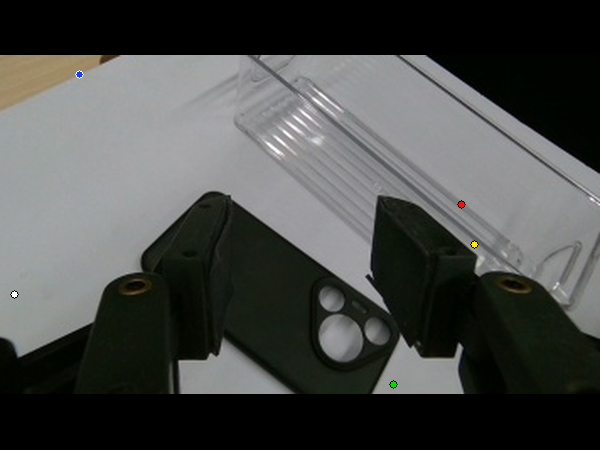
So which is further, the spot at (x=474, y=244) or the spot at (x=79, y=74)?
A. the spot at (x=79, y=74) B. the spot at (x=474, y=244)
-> A. the spot at (x=79, y=74)
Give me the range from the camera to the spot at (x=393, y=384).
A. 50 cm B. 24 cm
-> B. 24 cm
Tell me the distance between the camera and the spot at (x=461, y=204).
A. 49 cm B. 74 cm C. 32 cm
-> C. 32 cm
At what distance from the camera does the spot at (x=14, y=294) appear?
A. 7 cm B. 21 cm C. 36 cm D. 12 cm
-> B. 21 cm
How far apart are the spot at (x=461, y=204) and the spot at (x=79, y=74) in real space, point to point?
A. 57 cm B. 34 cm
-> B. 34 cm
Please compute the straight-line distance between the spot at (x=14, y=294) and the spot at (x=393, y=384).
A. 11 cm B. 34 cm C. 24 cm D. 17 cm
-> C. 24 cm
